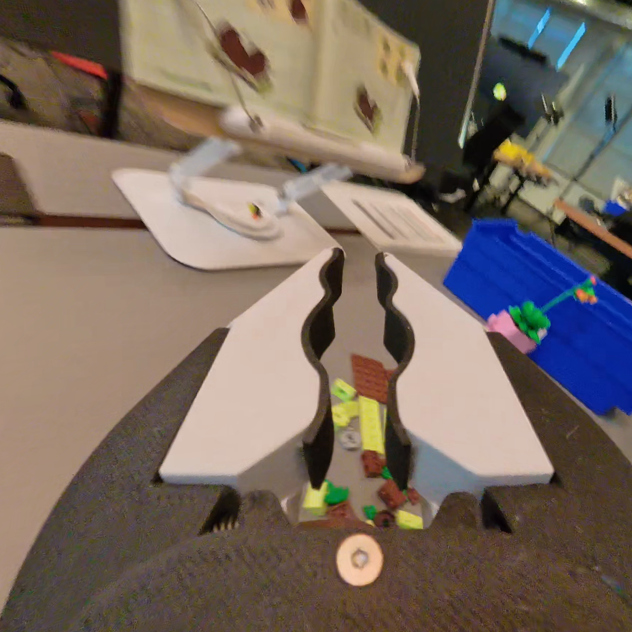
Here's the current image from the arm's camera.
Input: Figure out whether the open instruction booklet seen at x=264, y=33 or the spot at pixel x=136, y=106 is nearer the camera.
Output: open instruction booklet seen at x=264, y=33
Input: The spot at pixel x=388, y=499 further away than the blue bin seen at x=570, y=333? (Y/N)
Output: N.
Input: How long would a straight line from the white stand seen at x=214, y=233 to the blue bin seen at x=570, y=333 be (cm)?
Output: 43.3
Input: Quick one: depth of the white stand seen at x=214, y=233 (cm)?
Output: 40.8
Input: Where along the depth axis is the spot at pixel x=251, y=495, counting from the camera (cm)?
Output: 6.4
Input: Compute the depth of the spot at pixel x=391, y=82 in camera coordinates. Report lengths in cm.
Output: 36.2
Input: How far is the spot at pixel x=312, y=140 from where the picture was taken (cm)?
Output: 30.4
